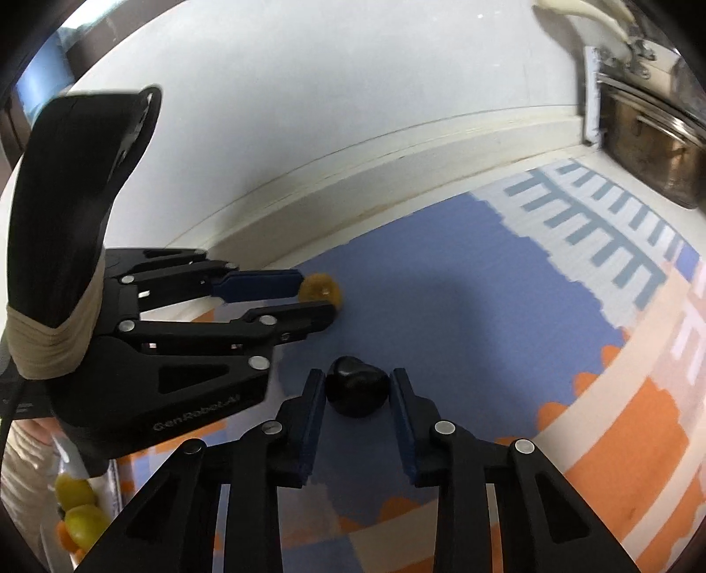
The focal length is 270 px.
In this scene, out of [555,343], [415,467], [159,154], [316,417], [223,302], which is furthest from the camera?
[223,302]

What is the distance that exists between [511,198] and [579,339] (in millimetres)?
139

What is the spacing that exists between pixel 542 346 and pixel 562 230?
10.9 centimetres

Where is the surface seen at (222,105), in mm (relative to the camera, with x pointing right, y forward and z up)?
(-96, 138, 141)

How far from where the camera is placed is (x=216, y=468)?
62 mm

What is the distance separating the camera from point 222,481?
0.063 m

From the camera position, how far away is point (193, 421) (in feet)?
0.221

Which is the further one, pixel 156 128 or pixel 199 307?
pixel 199 307

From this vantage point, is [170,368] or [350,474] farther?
[350,474]

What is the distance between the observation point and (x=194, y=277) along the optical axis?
12.8 centimetres

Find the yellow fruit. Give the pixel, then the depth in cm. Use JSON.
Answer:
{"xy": [321, 289], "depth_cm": 16.1}

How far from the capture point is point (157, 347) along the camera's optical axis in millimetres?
80

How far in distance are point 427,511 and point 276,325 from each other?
0.107 meters

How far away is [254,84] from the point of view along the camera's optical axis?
136 mm

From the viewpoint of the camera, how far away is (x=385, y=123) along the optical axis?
19.3 cm

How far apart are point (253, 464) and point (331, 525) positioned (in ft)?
0.228

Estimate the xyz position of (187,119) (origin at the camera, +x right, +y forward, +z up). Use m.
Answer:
(-0.121, 0.133, 0.132)

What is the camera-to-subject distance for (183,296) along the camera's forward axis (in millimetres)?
129
